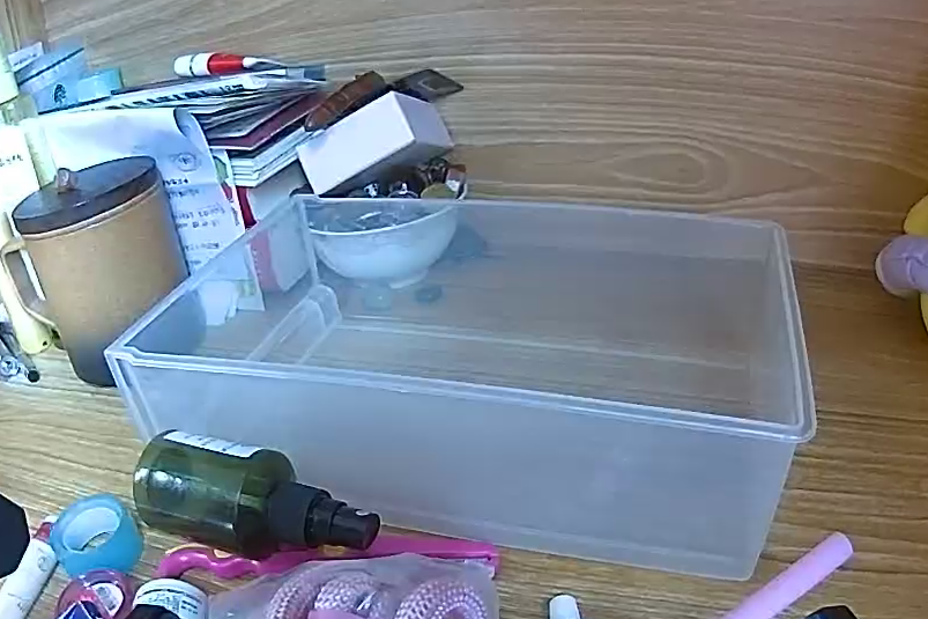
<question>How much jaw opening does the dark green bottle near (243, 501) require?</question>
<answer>Roughly 1.5 inches.</answer>
